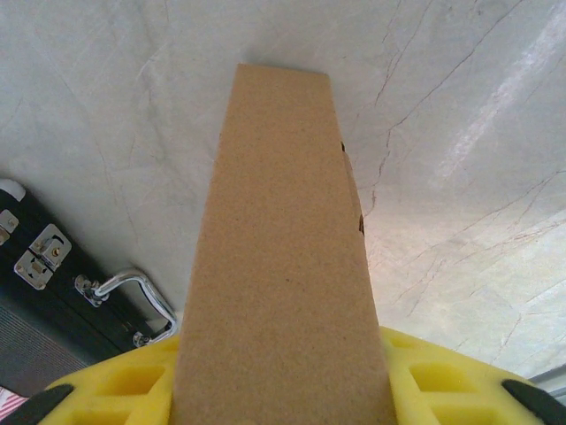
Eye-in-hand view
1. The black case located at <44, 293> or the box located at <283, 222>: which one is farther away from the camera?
The black case is the farther one.
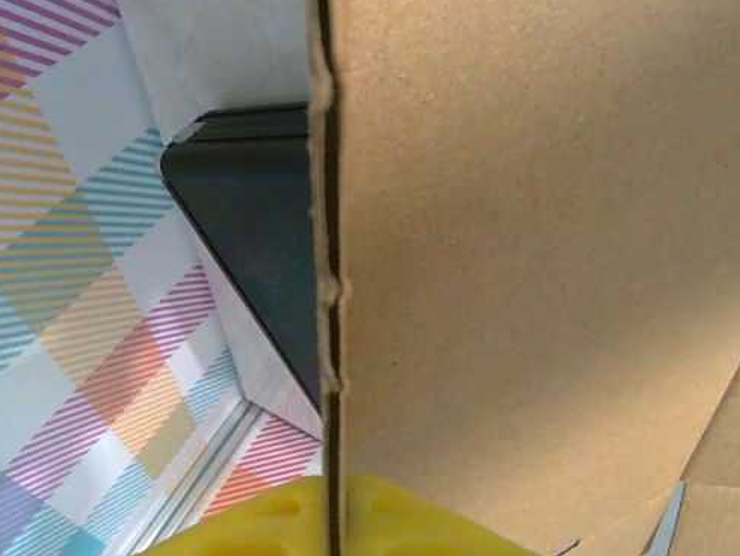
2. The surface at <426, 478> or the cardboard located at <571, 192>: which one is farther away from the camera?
The surface at <426, 478> is the farther one.
